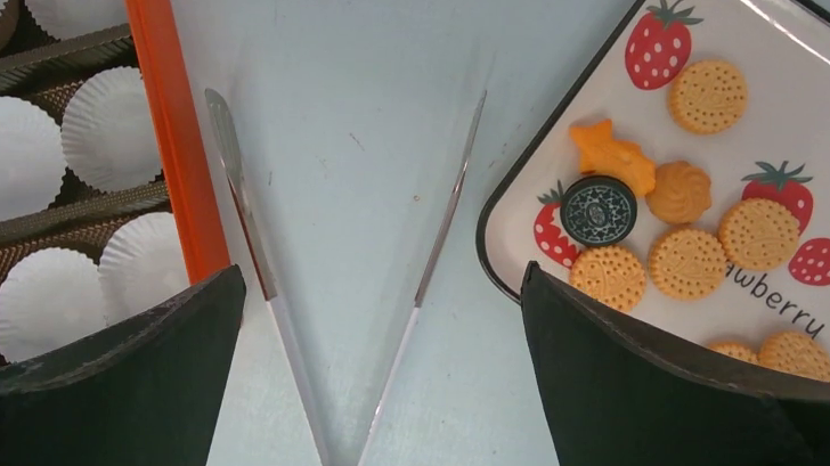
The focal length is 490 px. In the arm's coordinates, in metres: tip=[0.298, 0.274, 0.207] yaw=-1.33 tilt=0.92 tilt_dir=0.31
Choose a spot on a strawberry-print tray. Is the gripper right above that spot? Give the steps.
Strawberry-print tray: at (786, 157)
Where the gripper would land: (409, 255)
Error right in the image ≈ 0.251 m
Error up in the image ≈ 0.066 m
Image right, in the arm's axes = (cos(yaw), sin(yaw)) = (cos(-1.33), sin(-1.33)) = (0.238, -0.971)
Image up, in the arm's axes = (-sin(yaw), cos(yaw)) = (0.971, 0.238)
Move = error right · image right + error up · image up = 0.251 · (0.238, -0.971) + 0.066 · (0.971, 0.238) = (0.124, -0.228) m
Target = tip + move = (0.298, 0.274) + (0.124, -0.228) = (0.422, 0.046) m
Length of the move = √(0.124² + (-0.228)²) = 0.260 m
Lined up (within 0.02 m)? 0.260 ≥ 0.02, so no
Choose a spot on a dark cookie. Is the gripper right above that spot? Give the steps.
Dark cookie: at (597, 207)
Where the gripper would land: (409, 255)
Error right in the image ≈ 0.120 m
Error up in the image ≈ 0.031 m
Image right, in the arm's axes = (cos(yaw), sin(yaw)) = (cos(-1.33), sin(-1.33)) = (0.238, -0.971)
Image up, in the arm's axes = (-sin(yaw), cos(yaw)) = (0.971, 0.238)
Move = error right · image right + error up · image up = 0.120 · (0.238, -0.971) + 0.031 · (0.971, 0.238) = (0.059, -0.109) m
Target = tip + move = (0.298, 0.274) + (0.059, -0.109) = (0.357, 0.165) m
Length of the move = √(0.059² + (-0.109)²) = 0.124 m
Lined up (within 0.02 m)? 0.124 ≥ 0.02, so no
